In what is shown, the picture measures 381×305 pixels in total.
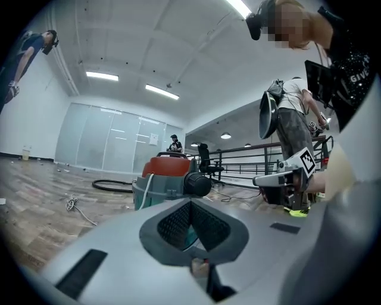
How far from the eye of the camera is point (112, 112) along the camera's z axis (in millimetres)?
2763

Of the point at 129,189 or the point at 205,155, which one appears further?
the point at 205,155

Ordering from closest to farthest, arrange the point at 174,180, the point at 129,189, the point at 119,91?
the point at 174,180, the point at 129,189, the point at 119,91

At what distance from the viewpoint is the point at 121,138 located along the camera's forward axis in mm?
2962

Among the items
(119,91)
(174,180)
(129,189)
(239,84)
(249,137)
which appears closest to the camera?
(174,180)

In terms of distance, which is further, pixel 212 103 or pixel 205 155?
pixel 212 103

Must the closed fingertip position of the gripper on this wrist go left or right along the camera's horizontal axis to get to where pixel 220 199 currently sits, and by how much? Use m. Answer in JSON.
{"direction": "right", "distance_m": 0.419}

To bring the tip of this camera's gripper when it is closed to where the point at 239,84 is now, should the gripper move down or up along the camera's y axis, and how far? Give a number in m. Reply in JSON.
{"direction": "up", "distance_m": 2.298}

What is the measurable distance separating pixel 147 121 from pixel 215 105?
2.908 meters

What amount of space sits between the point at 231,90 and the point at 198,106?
5.843ft

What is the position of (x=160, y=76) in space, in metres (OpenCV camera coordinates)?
(-1.152, -3.041, 2.812)

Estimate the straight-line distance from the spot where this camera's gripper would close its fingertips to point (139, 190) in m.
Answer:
0.276

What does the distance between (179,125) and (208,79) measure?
98.56 inches

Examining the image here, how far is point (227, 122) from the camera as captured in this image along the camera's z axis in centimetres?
475.2

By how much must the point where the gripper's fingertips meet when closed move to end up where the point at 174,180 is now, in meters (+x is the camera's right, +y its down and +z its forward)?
(-0.063, 0.042, 0.188)

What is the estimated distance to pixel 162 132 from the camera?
3.949 metres

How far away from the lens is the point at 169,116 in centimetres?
417.9

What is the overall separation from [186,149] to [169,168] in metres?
6.692

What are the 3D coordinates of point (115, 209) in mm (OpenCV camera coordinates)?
(-651, 491, 566)

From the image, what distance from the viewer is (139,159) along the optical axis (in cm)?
330.5

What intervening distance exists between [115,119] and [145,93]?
1.806 metres

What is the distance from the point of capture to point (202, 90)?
3.541 m

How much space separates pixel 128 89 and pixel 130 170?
140.43 inches

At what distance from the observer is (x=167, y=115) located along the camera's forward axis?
4.112m

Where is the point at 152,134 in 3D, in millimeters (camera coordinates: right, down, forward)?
(-1643, -776, 3660)

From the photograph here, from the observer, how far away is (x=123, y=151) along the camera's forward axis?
2969 millimetres
